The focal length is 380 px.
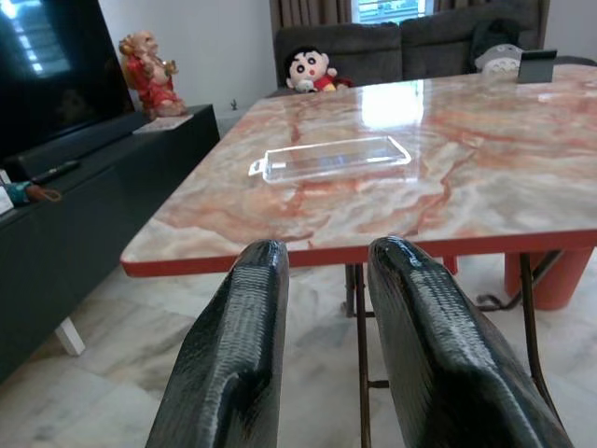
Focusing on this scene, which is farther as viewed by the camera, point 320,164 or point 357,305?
point 357,305

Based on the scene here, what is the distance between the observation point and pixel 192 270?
356 millimetres

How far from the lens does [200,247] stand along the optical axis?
0.367 m

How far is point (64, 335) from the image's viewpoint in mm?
1218

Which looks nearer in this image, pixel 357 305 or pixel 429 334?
pixel 429 334

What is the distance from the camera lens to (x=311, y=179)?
0.483 m

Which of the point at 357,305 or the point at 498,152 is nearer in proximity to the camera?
the point at 498,152

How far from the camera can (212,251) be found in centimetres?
35.6

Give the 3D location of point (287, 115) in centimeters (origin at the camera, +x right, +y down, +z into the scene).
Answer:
(-3.1, -24.4, 86.4)

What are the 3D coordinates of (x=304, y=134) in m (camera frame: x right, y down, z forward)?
(0.006, -0.159, 0.689)

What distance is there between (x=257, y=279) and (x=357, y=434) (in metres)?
0.976

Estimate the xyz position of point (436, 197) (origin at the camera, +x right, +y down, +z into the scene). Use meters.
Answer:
(0.139, -0.026, 0.391)

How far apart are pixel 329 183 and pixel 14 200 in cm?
96.7

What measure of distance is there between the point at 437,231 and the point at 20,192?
1104 mm

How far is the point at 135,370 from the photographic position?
117.8 cm

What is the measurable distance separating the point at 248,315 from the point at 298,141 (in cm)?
61.2

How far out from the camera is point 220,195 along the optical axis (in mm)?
479

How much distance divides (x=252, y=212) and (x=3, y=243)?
32.26 inches

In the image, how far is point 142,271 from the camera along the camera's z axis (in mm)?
363

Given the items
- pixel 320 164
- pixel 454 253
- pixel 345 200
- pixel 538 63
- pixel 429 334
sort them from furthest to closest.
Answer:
pixel 538 63 → pixel 320 164 → pixel 345 200 → pixel 454 253 → pixel 429 334

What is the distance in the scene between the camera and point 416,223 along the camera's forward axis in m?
0.350

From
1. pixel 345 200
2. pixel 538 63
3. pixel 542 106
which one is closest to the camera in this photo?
pixel 345 200

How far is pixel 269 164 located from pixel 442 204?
0.825 feet
